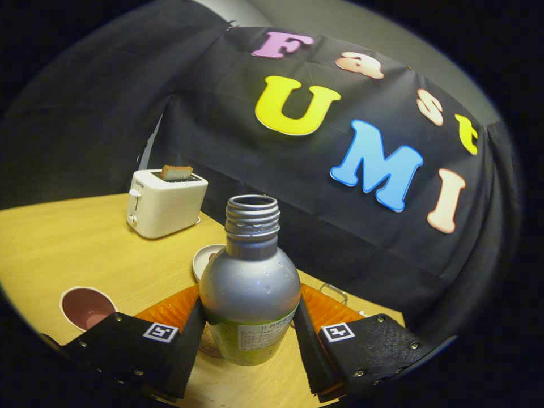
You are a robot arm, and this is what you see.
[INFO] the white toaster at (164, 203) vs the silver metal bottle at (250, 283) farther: the white toaster
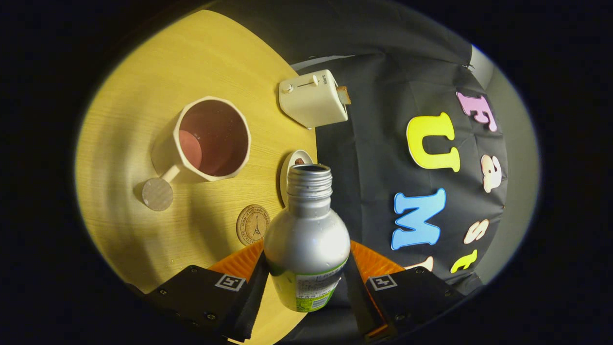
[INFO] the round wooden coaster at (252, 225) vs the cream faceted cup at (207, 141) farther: the round wooden coaster
